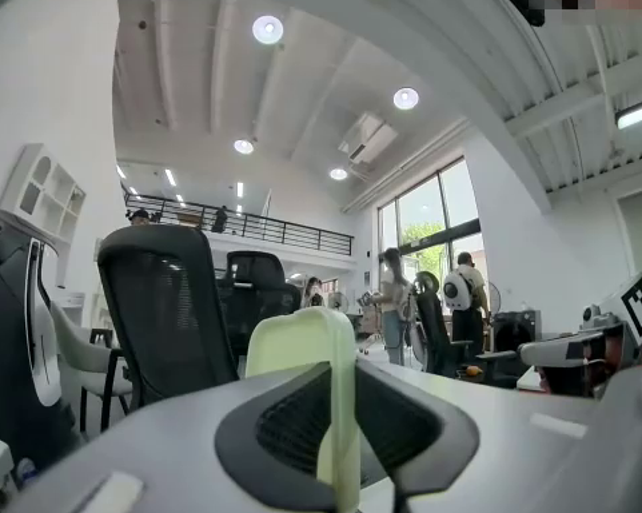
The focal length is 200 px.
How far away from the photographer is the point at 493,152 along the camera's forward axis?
297.3 cm

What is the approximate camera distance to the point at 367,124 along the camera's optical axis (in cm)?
440.5

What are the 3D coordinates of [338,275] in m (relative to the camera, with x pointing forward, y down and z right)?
(7.421, 0.721, 0.637)

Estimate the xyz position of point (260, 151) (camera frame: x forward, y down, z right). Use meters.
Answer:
(6.393, -3.547, -2.079)

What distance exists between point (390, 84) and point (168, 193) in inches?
287.59

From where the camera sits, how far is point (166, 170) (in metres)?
5.352

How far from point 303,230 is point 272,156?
279.1 cm

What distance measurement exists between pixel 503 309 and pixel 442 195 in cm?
312.6

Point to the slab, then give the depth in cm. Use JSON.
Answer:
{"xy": [310, 356], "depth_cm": 11.6}

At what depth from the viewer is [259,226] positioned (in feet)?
20.861

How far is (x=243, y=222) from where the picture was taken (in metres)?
6.119

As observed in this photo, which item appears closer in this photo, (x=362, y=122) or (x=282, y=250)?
(x=362, y=122)

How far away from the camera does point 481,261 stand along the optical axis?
3.360 meters

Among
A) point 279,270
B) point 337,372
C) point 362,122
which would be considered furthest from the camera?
point 362,122

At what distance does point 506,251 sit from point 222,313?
411.9 cm

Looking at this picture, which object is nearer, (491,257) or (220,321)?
(220,321)

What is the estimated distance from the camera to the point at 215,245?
5.334m

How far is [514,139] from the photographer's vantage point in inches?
48.42
